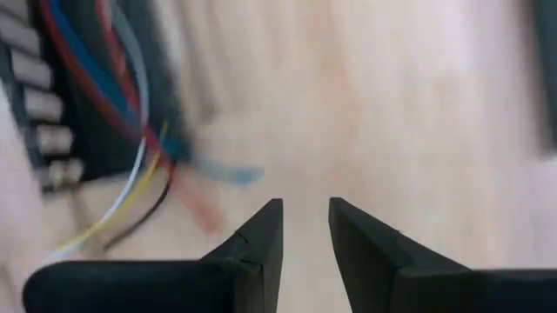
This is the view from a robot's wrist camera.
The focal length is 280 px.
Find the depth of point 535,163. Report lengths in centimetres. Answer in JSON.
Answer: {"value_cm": 19.1}
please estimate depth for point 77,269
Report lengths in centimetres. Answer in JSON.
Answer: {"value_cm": 3.4}
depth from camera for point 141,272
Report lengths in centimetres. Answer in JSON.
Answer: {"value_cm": 3.4}
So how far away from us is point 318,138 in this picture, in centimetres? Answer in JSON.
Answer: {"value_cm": 15.8}
